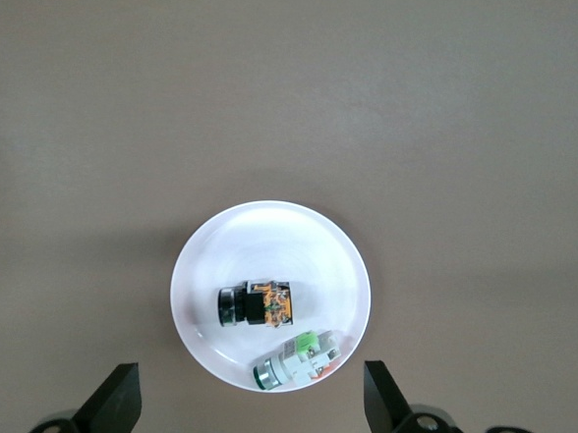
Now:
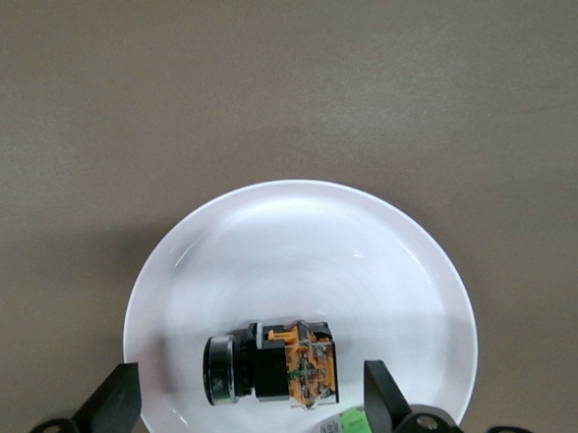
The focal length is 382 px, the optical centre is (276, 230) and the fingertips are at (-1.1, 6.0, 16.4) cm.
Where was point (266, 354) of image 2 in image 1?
[253, 296]
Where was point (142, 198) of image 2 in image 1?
[179, 209]
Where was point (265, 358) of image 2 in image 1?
[252, 299]
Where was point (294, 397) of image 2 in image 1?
[268, 321]
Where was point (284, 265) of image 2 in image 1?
[264, 248]
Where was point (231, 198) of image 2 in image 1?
[232, 211]
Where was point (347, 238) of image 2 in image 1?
[300, 233]
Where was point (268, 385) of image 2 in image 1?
[254, 315]
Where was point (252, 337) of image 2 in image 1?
[244, 287]
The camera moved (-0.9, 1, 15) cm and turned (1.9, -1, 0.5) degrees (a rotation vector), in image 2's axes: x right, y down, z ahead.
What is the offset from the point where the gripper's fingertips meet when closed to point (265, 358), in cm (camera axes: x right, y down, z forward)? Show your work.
Same point in image 1: (252, 299)
Lens distortion: small
With the camera's turn undone = (252, 299) rotated by (-1.9, 1, -0.5) degrees = (259, 312)
Parallax in y = 312 - 358 = -46 px
Pixels from centre = 312 - 230 = 82 px
Depth = (focal length · move down - pixels from centre · move ahead) / parallax = (382 · 1 - 82 · 15) / (-46) = (382 - 1230) / (-46) = -848 / (-46) = 18.4 cm
Right of the camera = (x - centre x) · depth / focal length = (265 - 276) · 18.4 / 382 = -0.5 cm
Down from the camera = (y - centre y) · depth / focal length = (358 - 230) · 18.4 / 382 = 6.2 cm
Offset = (right, down, depth) - fingertips = (-0.5, 6.2, 18.4) - (-1.1, 6.0, 16.4) = (0.6, 0.2, 2.0) cm
Between the fingers? no
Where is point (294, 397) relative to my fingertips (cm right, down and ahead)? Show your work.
Same point in image 1: (268, 321)
Lens distortion: small
With the camera's turn undone = (268, 321) rotated by (-1.9, 1, -0.5) degrees = (275, 335)
Parallax in y = 335 - 397 = -62 px
Pixels from centre = 335 - 230 = 105 px
Depth = (focal length · move down - pixels from centre · move ahead) / parallax = (382 · 1 - 105 · 15) / (-62) = (382 - 1575) / (-62) = -1193 / (-62) = 19.2 cm
Right of the camera = (x - centre x) · depth / focal length = (294 - 276) · 19.2 / 382 = 0.9 cm
Down from the camera = (y - centre y) · depth / focal length = (397 - 230) · 19.2 / 382 = 8.4 cm
Offset = (right, down, depth) - fingertips = (0.9, 8.4, 19.2) - (-1.1, 6.0, 16.4) = (2.0, 2.4, 2.8) cm
Between the fingers? no
